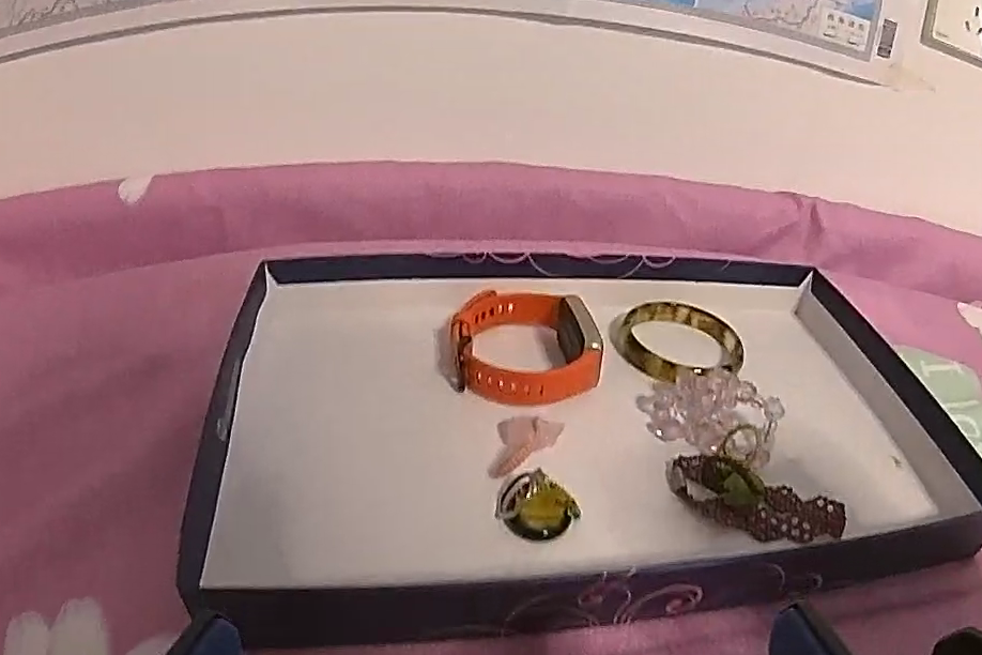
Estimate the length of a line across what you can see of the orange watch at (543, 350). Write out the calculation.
Actual size ~ 6.2 cm
Opposite edges: (450, 344), (601, 354)
Apparent size = sqrt((601 - 450)**2 + (354 - 344)**2) = 151 px
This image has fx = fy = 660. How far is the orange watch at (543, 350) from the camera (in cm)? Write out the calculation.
Distance from the camera = focal length * actual size / apparent size = 660 * 6.2 / 151 = 27.1 cm
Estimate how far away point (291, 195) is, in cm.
35.4
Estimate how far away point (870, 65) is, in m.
0.35
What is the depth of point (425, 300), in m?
0.31
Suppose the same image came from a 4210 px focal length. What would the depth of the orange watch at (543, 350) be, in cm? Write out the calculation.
Distance from the camera = focal length * actual size / apparent size = 4210 * 6.2 / 151 = 172.9 cm
